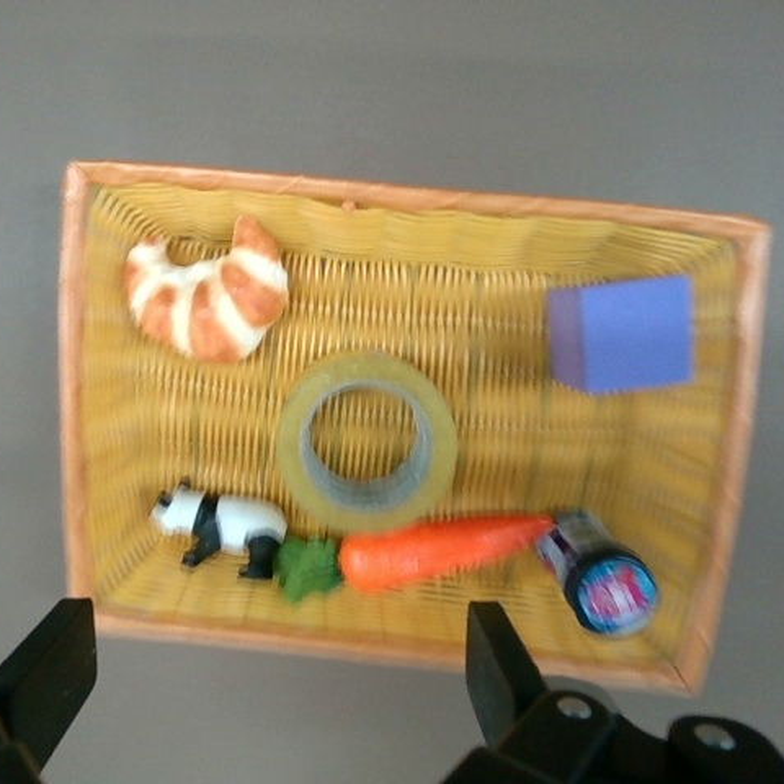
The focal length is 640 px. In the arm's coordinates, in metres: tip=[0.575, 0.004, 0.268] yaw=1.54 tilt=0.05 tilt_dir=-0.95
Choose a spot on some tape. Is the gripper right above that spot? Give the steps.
Tape: at (389, 502)
Going straight down, the gripper lands at: (320, 443)
Gap right in the image ≈ 0.045 m
Gap up in the image ≈ -0.033 m
Image right, in the arm's axes = (cos(yaw), sin(yaw)) = (cos(1.54), sin(1.54)) = (0.031, 1.000)
Image up, in the arm's axes = (-sin(yaw), cos(yaw)) = (-1.000, 0.031)
Move = gap right · image right + gap up · image up = 0.045 · (0.031, 1.000) + (-0.033) · (-1.000, 0.031) = (0.034, 0.044) m
Goal = tip + move = (0.575, 0.004) + (0.034, 0.044) = (0.609, 0.048) m
Length of the move = √(0.034² + 0.044²) = 0.056 m
Lined up (within 0.02 m)? 0.056 ≥ 0.02, so no
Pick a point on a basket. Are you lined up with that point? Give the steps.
Basket: at (436, 278)
Going straight down, the gripper lands at: (320, 443)
Gap right in the image ≈ 0.079 m
Gap up in the image ≈ 0.109 m
Image right, in the arm's axes = (cos(yaw), sin(yaw)) = (cos(1.54), sin(1.54)) = (0.031, 1.000)
Image up, in the arm's axes = (-sin(yaw), cos(yaw)) = (-1.000, 0.031)
Move = gap right · image right + gap up · image up = 0.079 · (0.031, 1.000) + 0.109 · (-1.000, 0.031) = (-0.107, 0.082) m
Goal = tip + move = (0.575, 0.004) + (-0.107, 0.082) = (0.468, 0.086) m
Length of the move = √((-0.107)² + 0.082²) = 0.135 m
Lined up (within 0.02 m)? 0.135 ≥ 0.02, so no
